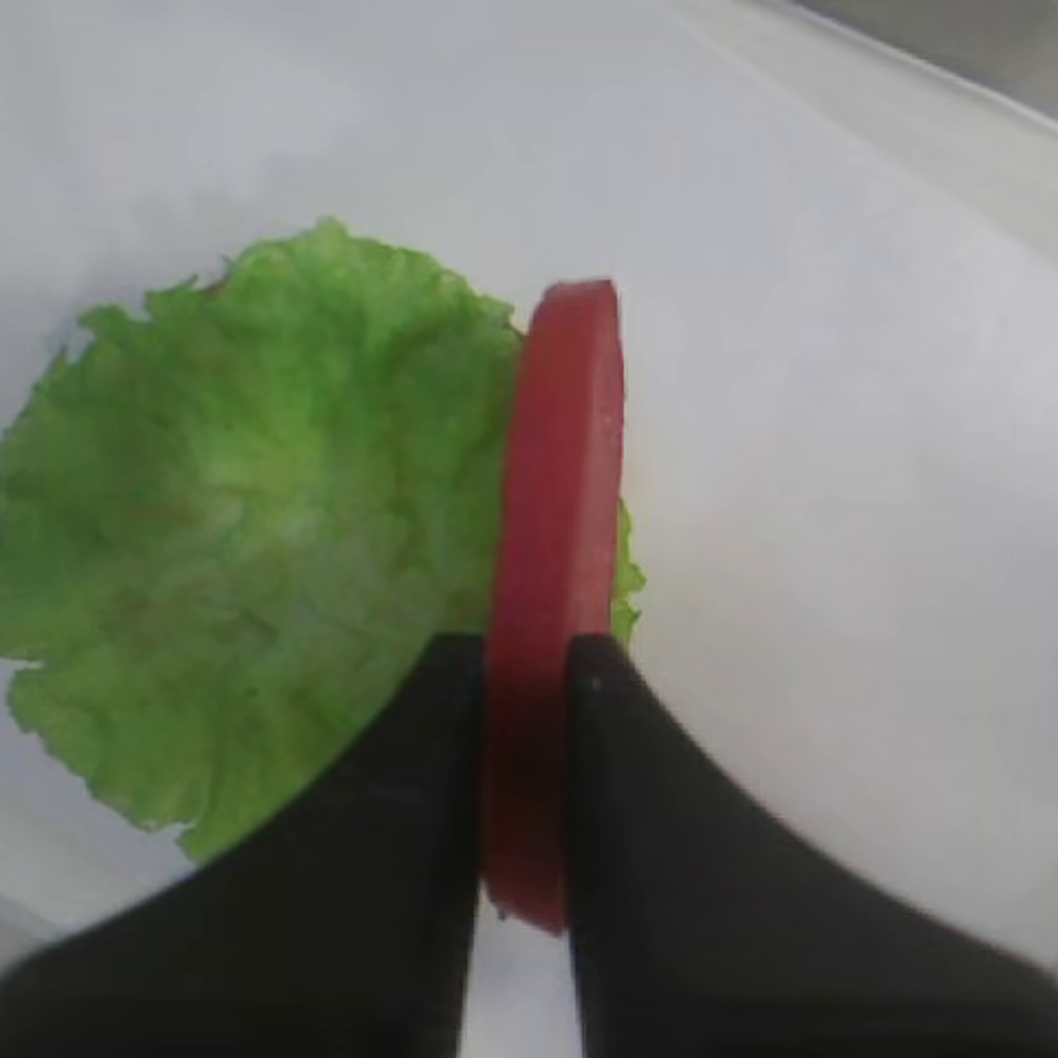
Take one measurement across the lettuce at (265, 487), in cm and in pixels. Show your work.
True size ~ 11.6 cm
Opposite edges: (10, 709), (488, 295)
Apparent size = sqrt((488 - 10)**2 + (709 - 295)**2) = 632 px
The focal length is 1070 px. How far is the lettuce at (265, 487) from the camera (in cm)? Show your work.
Distance from the camera = focal length * true size / apparent size = 1070 * 11.6 / 632 = 19.6 cm
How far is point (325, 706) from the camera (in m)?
0.194
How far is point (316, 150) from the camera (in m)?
0.199
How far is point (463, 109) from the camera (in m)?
0.195
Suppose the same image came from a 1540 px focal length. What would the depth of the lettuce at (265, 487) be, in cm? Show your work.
Distance from the camera = focal length * true size / apparent size = 1540 * 11.6 / 632 = 28.3 cm
